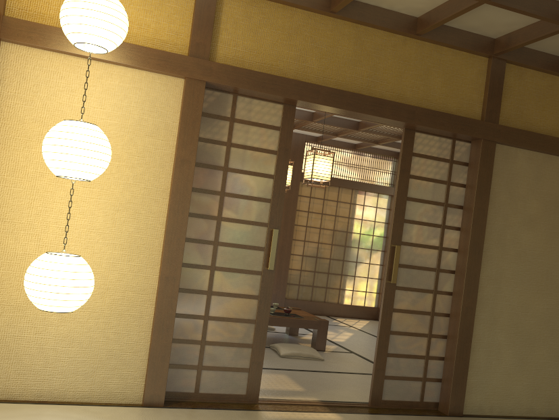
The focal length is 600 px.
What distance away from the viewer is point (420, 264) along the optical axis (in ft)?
16.0

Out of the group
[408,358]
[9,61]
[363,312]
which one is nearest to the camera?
[9,61]

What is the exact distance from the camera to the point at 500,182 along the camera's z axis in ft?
16.3

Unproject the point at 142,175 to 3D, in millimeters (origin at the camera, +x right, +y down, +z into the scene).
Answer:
(-924, -231, 4018)

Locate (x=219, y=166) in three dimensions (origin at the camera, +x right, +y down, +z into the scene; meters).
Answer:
(-0.44, -0.31, 4.32)

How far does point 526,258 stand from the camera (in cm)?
507

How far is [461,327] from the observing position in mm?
4797

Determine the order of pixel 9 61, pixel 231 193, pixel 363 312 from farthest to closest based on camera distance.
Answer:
pixel 363 312, pixel 231 193, pixel 9 61

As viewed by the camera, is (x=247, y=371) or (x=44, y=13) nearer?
(x=44, y=13)

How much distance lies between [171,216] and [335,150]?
662 cm

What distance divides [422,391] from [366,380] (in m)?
0.81

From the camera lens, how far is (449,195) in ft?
16.3

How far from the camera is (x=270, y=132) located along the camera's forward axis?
4455mm

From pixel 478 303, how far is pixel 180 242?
8.25 feet

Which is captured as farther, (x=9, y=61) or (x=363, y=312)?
(x=363, y=312)

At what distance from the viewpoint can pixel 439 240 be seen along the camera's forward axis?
4938mm

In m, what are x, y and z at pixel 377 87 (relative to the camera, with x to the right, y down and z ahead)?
(0.75, -0.93, 4.61)

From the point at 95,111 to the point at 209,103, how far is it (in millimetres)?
811

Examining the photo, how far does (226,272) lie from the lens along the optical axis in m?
4.34

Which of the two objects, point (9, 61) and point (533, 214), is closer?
point (9, 61)

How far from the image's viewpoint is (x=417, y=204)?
487 centimetres

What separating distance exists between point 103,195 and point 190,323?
1.09 m

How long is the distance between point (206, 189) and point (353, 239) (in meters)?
6.46
